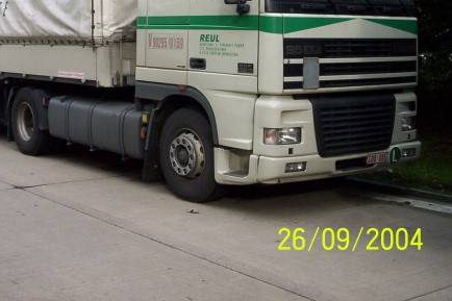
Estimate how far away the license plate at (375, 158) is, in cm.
777.0
